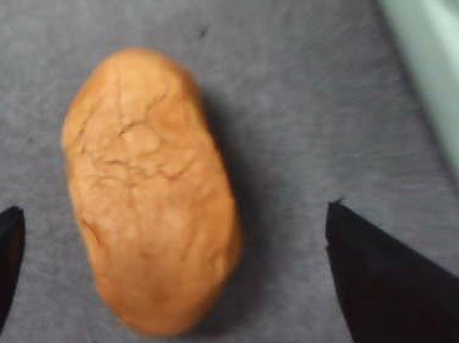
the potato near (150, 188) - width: 4.7 cm
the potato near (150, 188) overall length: 8.8 cm
